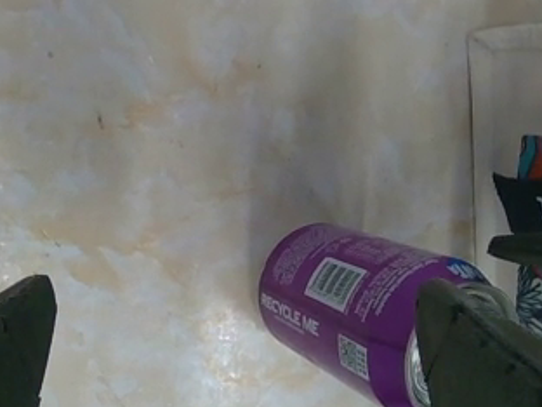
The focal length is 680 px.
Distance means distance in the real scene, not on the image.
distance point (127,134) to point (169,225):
0.05 m
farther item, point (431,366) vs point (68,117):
point (68,117)
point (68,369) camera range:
0.30 m
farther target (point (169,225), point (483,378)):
point (169,225)
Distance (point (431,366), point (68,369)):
0.20 m
